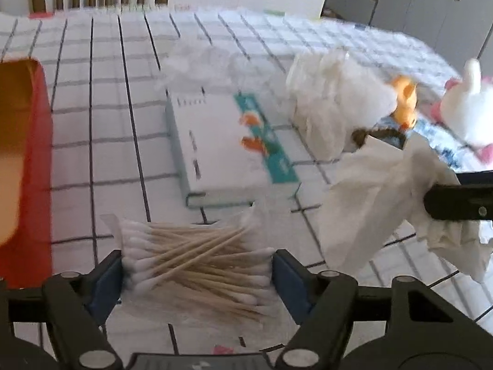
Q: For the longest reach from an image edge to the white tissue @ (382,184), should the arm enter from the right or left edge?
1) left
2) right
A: 1)
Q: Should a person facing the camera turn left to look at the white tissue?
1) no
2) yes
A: 2)
